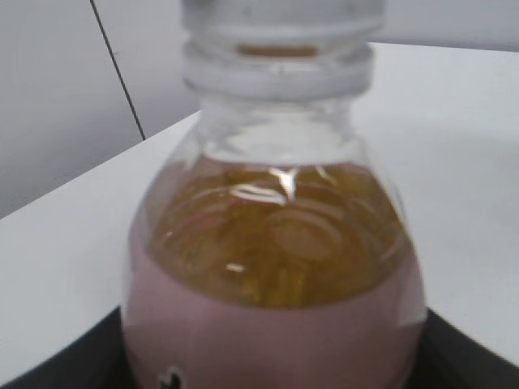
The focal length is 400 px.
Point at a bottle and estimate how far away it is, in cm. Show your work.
Location: (284, 200)
Endpoints: (147, 194), (396, 194)
Size in the image = 396 - 147 = 249 px
Physical size ≈ 24.5 cm
Distance = focal length × physical size / size in the image = 400 × 24.5 / 249 = 39.4 cm
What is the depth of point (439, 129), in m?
0.43
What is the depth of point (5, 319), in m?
0.31
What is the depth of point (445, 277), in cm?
27.1
